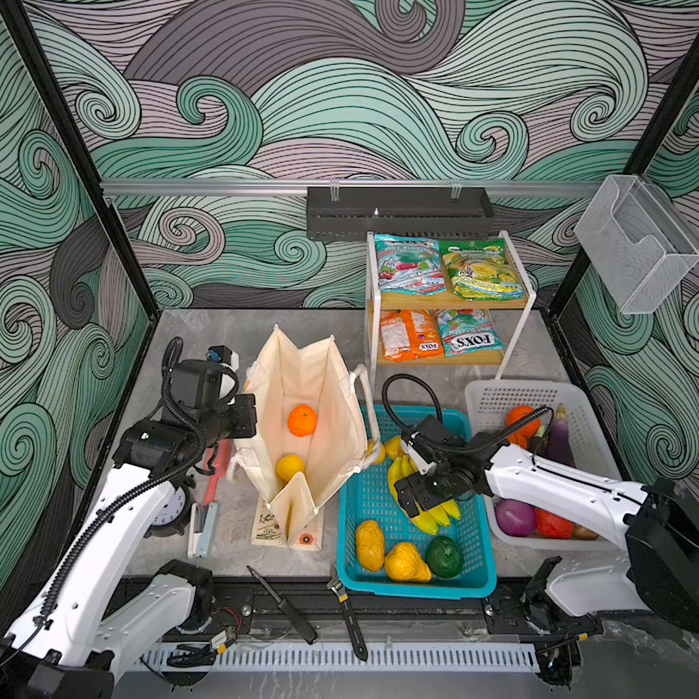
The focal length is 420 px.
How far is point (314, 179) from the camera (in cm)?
96.9
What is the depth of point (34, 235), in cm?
79.4
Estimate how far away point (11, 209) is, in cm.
74.2
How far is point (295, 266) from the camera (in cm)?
116.3
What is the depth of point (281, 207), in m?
1.019
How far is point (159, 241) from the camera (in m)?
1.100
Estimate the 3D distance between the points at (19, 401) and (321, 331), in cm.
69.3
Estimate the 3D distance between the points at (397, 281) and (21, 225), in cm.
68.8
